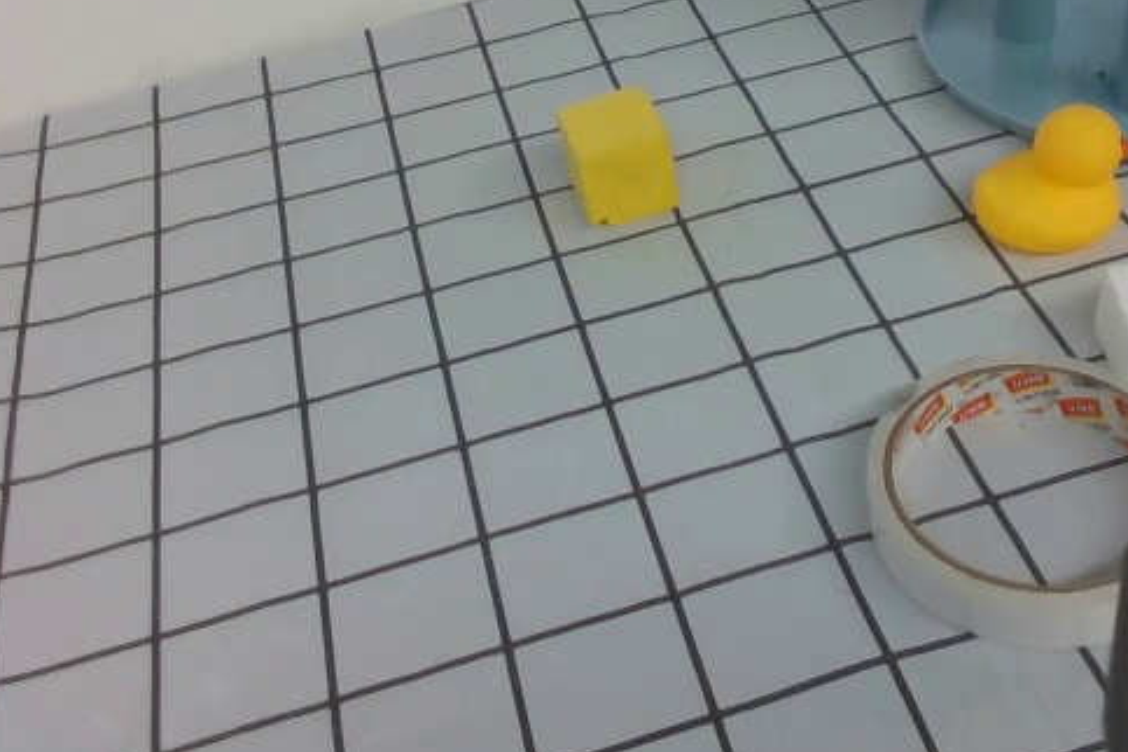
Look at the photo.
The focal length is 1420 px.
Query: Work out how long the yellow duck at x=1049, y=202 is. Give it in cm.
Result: 5.3 cm.
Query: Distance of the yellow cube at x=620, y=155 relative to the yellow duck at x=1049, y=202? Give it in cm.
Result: 15.3 cm.
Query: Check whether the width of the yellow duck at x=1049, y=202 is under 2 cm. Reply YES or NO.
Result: NO.
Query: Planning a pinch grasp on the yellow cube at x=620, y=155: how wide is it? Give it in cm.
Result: 3.8 cm.
